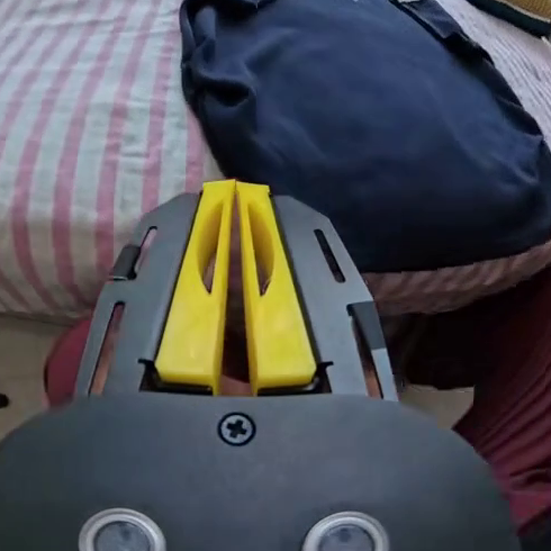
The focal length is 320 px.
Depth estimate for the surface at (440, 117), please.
47.7 cm
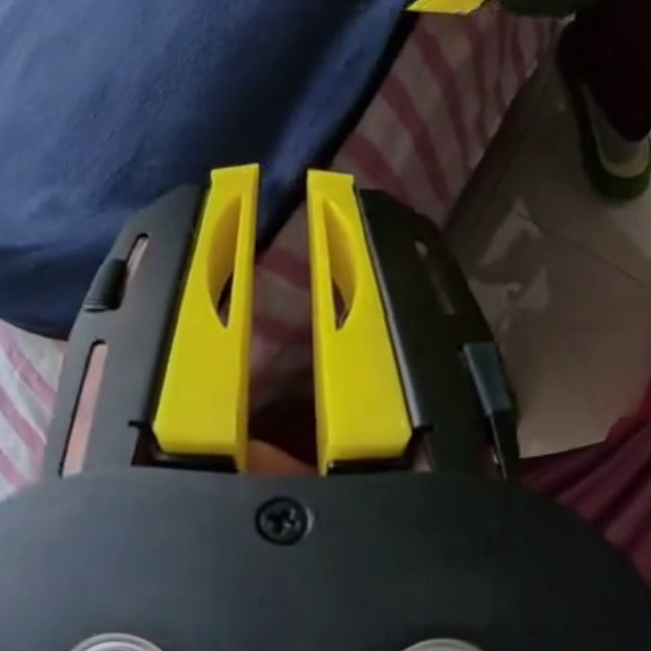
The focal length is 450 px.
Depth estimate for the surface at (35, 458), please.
35.5 cm
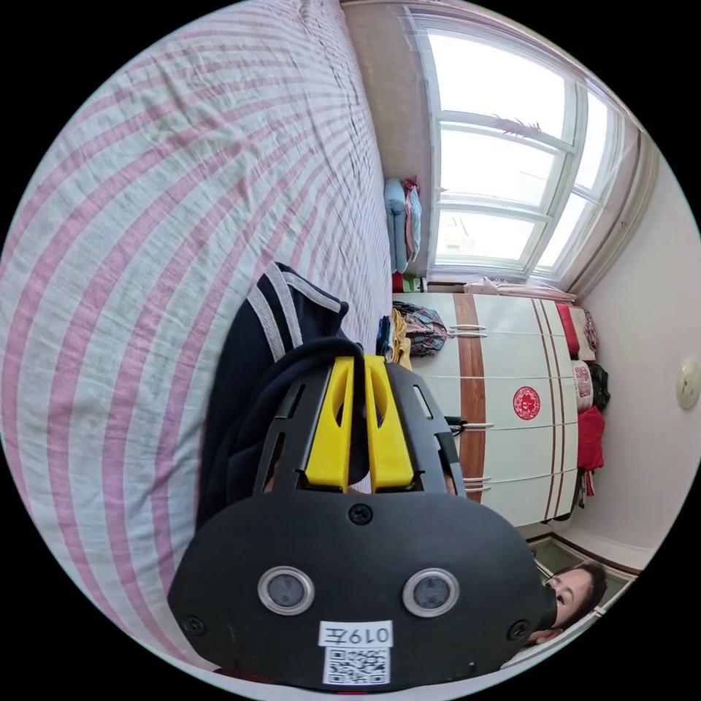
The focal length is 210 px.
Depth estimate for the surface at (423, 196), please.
200.9 cm
